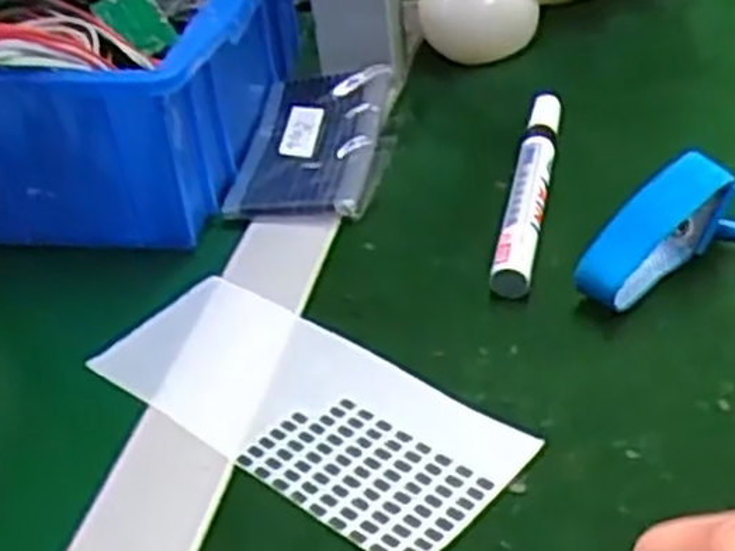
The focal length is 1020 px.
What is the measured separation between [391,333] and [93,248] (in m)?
0.15

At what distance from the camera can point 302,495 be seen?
318 mm

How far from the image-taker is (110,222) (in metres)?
0.44

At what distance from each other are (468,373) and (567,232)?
0.302ft

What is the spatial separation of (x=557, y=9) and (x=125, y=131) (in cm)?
27.4

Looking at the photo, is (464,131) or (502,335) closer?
(502,335)

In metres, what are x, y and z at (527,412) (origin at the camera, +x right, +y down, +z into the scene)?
(0.053, 0.046, 0.340)

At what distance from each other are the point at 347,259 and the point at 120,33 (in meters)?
0.14

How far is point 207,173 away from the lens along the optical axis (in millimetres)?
445

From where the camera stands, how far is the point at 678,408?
1.091ft

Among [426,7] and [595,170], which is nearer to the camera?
[595,170]

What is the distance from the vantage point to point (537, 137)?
457mm

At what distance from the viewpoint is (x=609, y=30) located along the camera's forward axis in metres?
0.57

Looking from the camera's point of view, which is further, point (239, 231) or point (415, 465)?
point (239, 231)

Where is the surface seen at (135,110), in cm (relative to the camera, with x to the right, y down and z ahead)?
(-8.9, -6.3, 39.6)

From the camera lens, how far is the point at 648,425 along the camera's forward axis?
327 millimetres

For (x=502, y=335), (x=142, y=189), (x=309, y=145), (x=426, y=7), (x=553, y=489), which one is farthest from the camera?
(x=426, y=7)

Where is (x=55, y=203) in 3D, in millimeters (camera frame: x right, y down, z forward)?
(-131, -30, 435)

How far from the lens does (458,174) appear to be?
1.566 ft

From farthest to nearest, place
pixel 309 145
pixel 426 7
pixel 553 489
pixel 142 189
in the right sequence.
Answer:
pixel 426 7 > pixel 309 145 > pixel 142 189 > pixel 553 489

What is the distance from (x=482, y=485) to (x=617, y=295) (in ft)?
0.30

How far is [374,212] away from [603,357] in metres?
0.13

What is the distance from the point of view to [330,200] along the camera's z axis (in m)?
0.44
